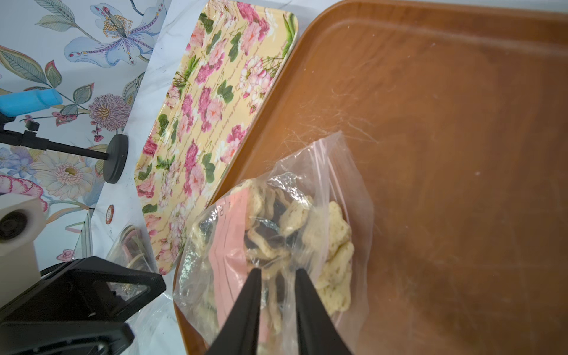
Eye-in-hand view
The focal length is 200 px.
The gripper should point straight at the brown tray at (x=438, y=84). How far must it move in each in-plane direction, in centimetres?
right by 8.9 centimetres and up by 7.8 centimetres
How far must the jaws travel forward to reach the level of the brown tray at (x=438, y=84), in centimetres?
5.6 centimetres
